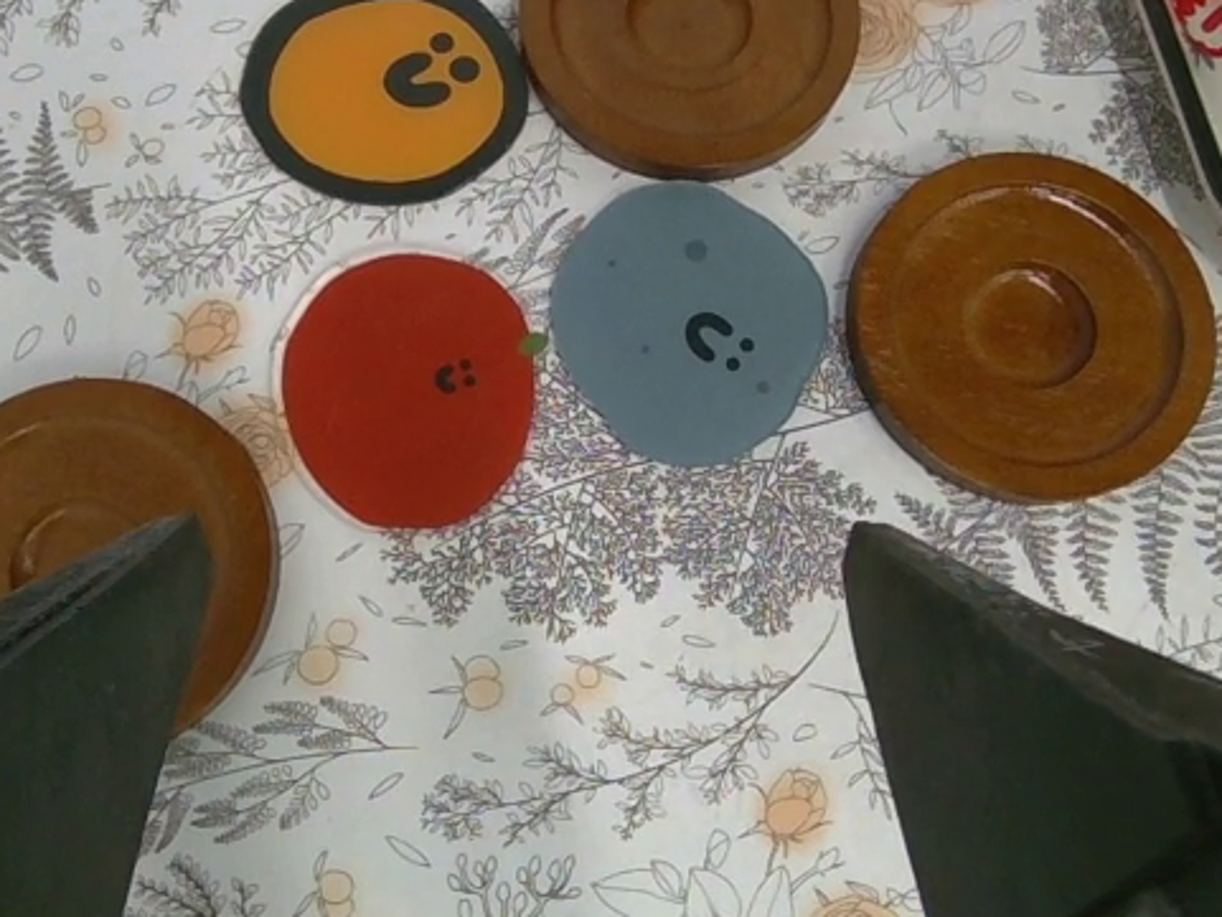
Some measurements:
What's the minimum gripper opening that fits around the brown coaster at column 1035, row 334?
Answer: 11.1 centimetres.
need width of the grey-blue coaster at column 692, row 308
Answer: 8.5 centimetres.
Let's figure out how wide the red coaster at column 407, row 349 is.
Answer: 7.5 centimetres.
